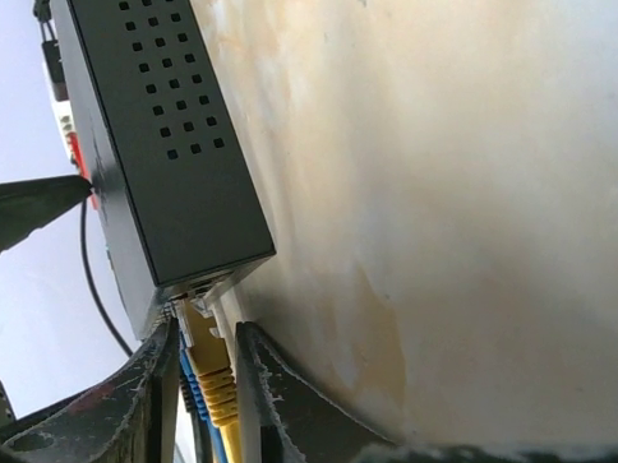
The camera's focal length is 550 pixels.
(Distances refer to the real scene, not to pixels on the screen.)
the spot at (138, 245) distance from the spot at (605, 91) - 8.5 cm
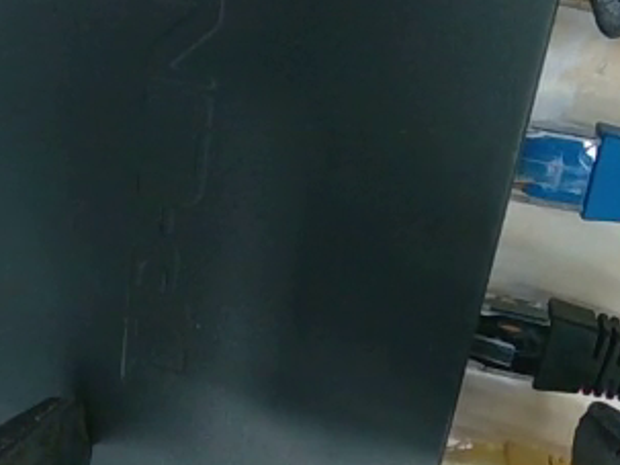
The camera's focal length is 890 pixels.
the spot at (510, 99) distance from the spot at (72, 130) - 6.3 cm
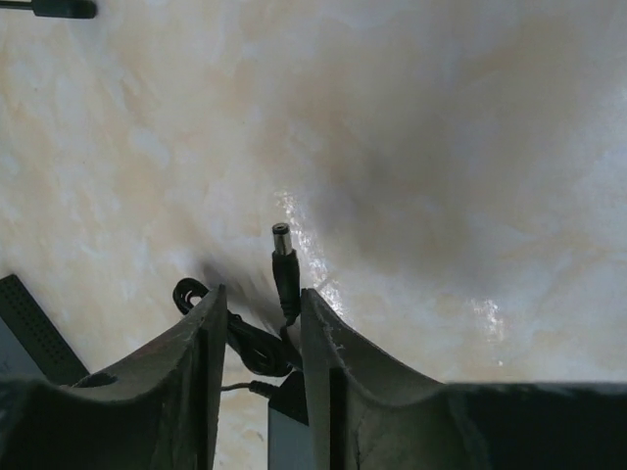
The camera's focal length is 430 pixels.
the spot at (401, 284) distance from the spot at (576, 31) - 9.0 cm
